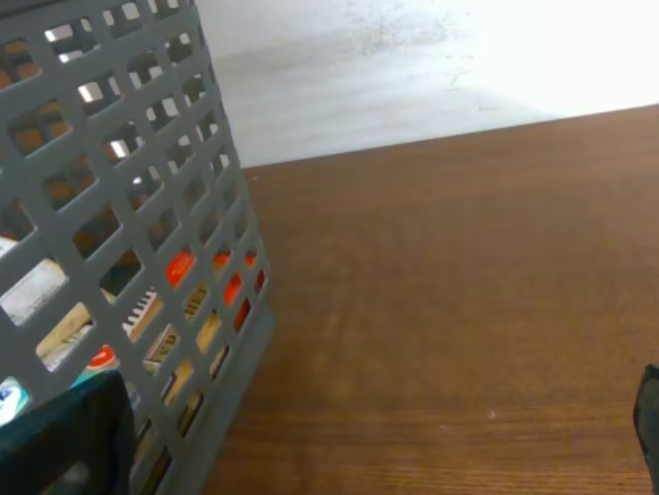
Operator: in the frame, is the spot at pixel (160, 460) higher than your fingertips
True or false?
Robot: False.
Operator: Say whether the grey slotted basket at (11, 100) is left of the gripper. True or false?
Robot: True
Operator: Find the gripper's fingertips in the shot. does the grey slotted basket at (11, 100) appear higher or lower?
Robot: In the shot, the grey slotted basket at (11, 100) appears higher than the gripper's fingertips.
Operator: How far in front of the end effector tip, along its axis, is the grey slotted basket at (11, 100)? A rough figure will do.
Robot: 10 cm from the fingertips.
